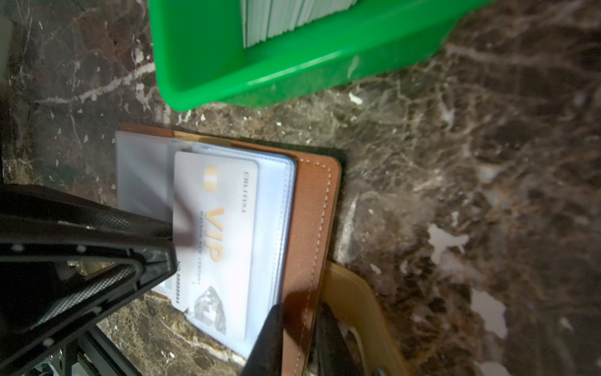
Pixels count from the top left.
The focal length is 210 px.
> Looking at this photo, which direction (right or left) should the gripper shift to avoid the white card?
right
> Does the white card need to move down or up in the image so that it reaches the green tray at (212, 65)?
up
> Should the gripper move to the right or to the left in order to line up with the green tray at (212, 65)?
left
